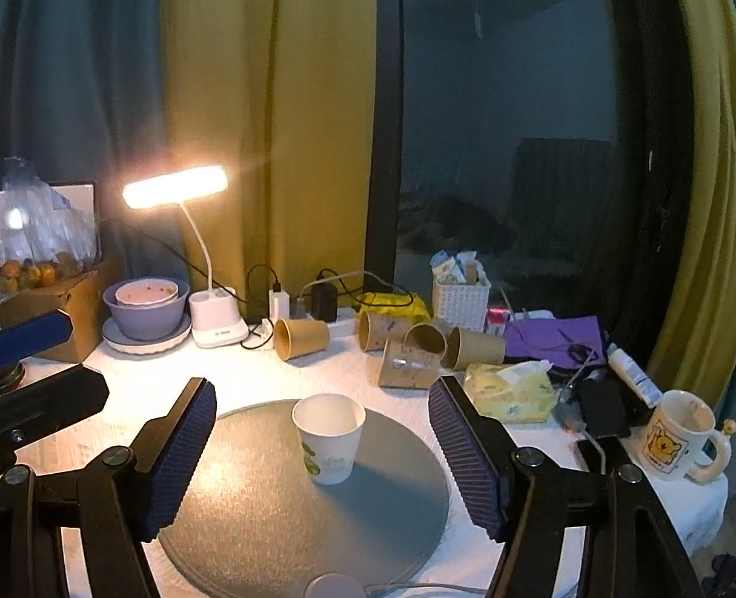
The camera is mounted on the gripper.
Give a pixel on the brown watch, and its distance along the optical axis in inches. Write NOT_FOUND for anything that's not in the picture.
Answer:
NOT_FOUND
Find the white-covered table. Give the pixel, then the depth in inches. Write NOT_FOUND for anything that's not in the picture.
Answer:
(575, 547), 11.5 inches
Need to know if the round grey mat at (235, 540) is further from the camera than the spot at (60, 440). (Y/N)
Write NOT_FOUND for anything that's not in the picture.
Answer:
N
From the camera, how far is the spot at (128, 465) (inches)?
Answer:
2.6
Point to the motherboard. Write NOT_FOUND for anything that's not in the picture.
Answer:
NOT_FOUND
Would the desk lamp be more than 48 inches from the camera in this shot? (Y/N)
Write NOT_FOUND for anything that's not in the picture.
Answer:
N
